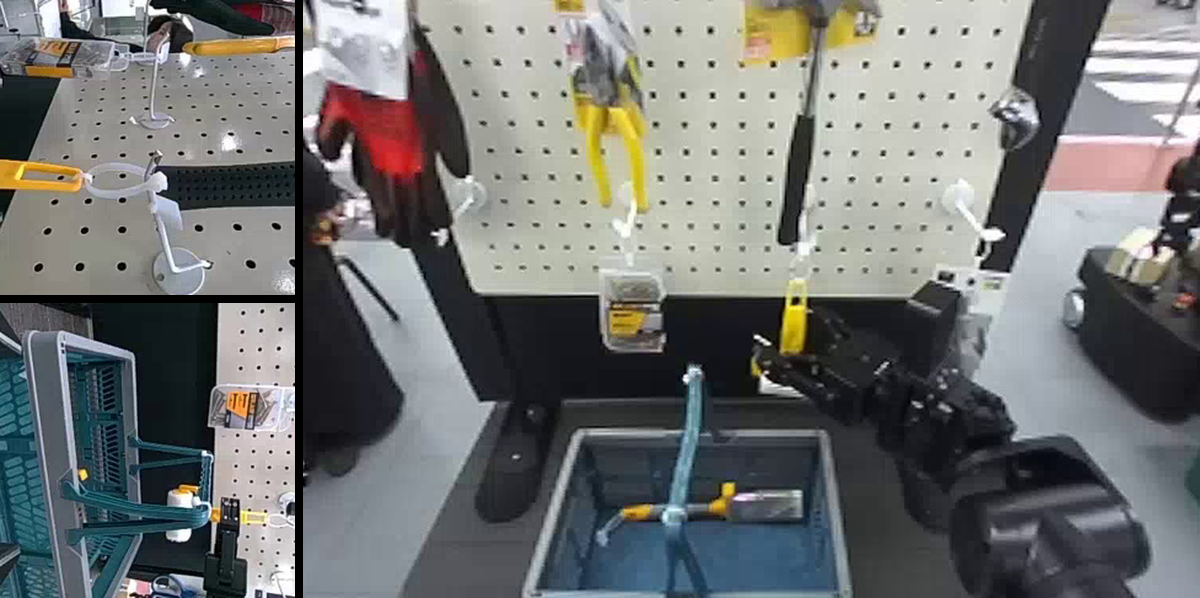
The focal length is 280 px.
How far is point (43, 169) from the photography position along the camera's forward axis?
0.428ft

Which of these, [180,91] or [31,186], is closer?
[31,186]

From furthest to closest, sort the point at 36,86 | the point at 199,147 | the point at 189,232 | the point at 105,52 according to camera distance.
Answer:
the point at 36,86 > the point at 199,147 > the point at 105,52 > the point at 189,232

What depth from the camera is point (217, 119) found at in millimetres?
328

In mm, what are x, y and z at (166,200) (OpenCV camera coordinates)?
(9, 25, 131)

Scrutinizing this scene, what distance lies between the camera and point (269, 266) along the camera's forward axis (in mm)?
191

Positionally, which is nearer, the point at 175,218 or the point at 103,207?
the point at 175,218

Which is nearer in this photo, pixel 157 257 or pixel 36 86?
pixel 157 257

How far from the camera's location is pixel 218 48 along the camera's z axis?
0.812ft

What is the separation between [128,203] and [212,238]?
70 mm

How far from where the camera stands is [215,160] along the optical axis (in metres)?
0.27

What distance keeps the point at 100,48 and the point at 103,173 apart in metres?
0.12

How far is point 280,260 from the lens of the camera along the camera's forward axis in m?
0.20

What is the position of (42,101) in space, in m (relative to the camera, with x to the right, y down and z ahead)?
(-0.197, -0.085, 0.497)

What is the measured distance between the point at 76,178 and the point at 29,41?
20.8 cm

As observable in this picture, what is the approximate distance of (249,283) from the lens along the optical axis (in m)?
0.18

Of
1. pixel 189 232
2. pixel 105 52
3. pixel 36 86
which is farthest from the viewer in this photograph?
pixel 36 86

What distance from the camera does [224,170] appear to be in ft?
0.50

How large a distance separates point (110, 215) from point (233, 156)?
5.33 inches

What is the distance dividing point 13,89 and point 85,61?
0.38 m

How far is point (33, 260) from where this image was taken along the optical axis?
188 millimetres

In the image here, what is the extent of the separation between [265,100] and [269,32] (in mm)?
129

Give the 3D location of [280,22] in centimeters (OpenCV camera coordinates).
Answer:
(18.8, -17.9, 41.0)
